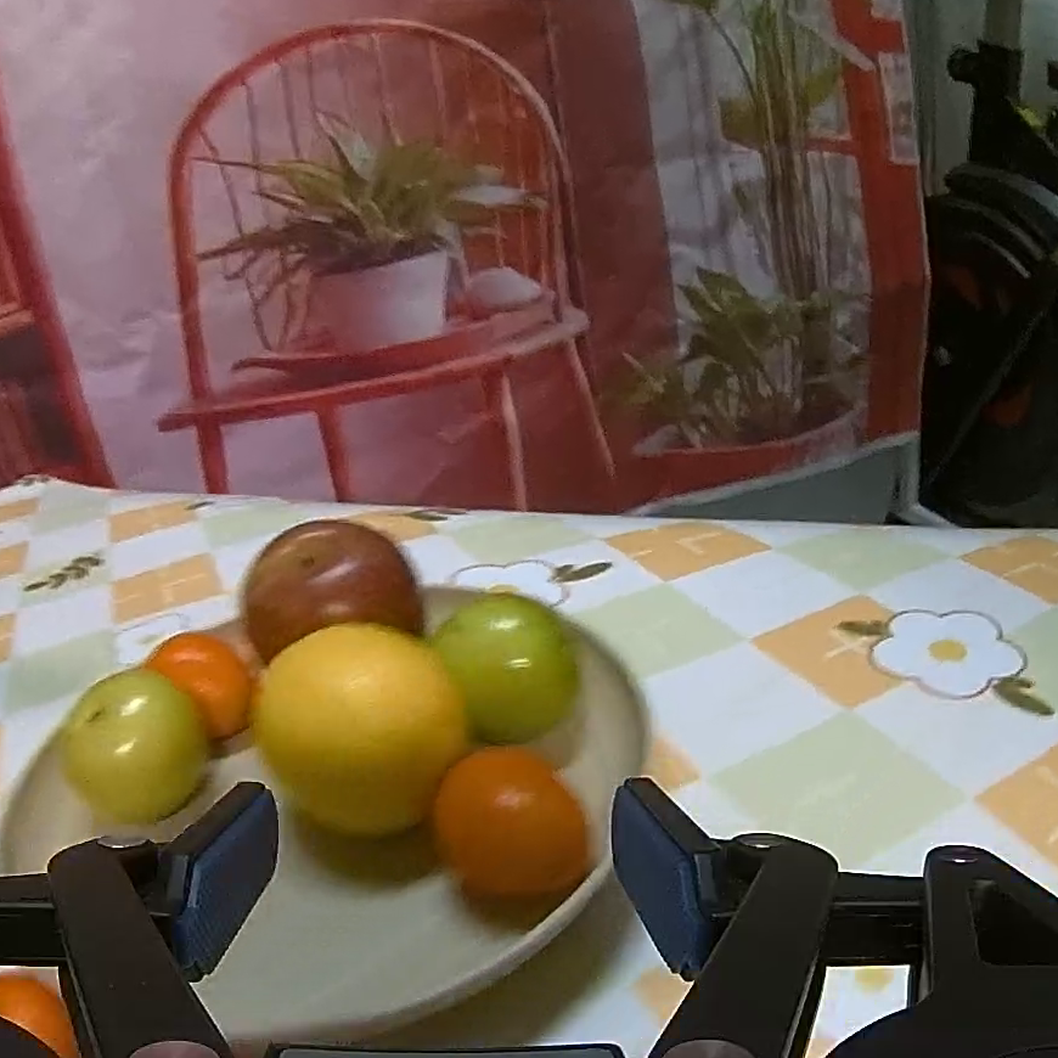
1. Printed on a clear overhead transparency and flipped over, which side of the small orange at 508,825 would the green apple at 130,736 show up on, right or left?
right
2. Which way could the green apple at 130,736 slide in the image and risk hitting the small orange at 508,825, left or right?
right
